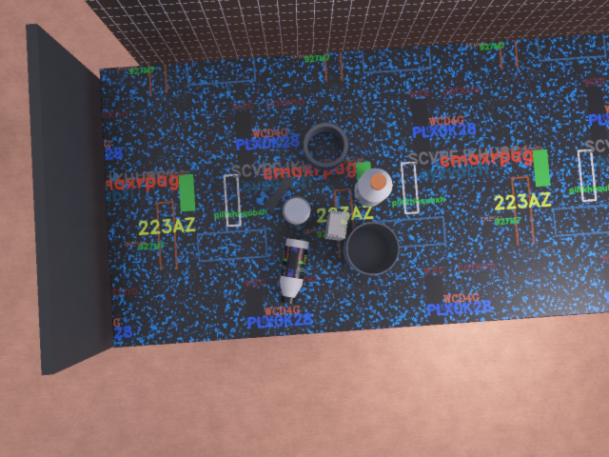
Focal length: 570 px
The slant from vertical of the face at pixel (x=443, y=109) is 90 degrees.
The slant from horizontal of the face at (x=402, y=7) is 90 degrees.
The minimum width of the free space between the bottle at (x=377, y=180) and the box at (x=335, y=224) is 2 in.
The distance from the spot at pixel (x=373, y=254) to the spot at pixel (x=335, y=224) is 7 in.
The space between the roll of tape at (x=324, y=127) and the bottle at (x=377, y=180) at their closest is 2 in.
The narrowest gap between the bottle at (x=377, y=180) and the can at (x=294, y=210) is 4 in.
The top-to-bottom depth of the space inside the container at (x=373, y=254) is 4 in.
